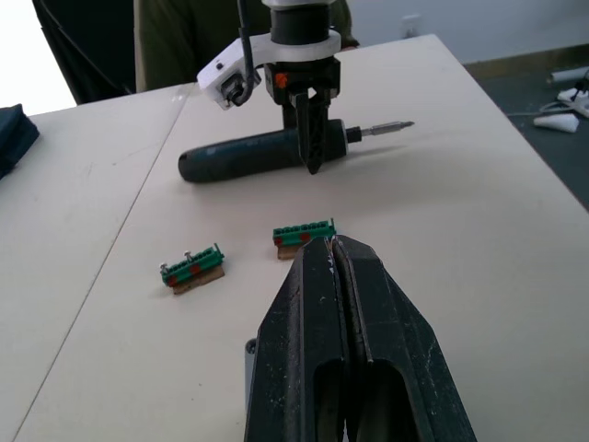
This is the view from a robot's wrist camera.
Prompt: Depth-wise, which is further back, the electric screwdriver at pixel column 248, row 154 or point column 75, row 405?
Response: electric screwdriver at pixel column 248, row 154

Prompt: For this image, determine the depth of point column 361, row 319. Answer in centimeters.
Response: 6.3

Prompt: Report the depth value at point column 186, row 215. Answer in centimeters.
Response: 36.3

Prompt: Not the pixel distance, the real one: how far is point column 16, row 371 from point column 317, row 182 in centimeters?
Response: 28.7

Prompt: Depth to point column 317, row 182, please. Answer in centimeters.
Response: 35.6

